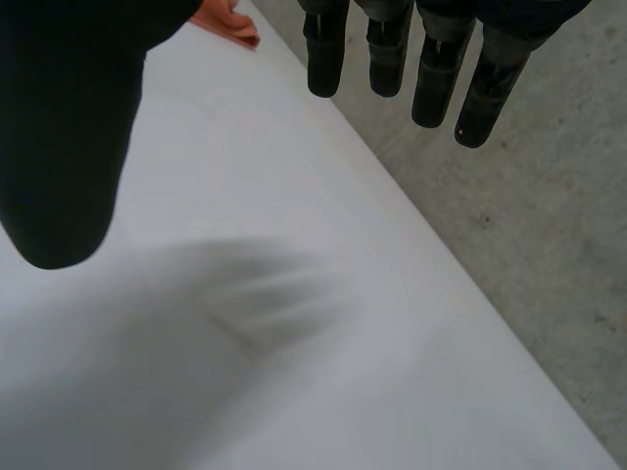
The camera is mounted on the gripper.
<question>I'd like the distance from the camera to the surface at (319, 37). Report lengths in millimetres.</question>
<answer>around 134 millimetres</answer>
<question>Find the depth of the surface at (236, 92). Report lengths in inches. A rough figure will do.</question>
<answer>around 17 inches</answer>
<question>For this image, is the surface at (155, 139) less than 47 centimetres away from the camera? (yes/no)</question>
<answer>yes</answer>
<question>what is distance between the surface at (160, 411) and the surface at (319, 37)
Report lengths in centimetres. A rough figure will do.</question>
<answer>around 16 centimetres</answer>
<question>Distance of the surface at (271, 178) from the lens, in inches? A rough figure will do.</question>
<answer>around 14 inches</answer>
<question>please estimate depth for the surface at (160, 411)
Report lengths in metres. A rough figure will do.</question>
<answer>around 0.16 metres</answer>
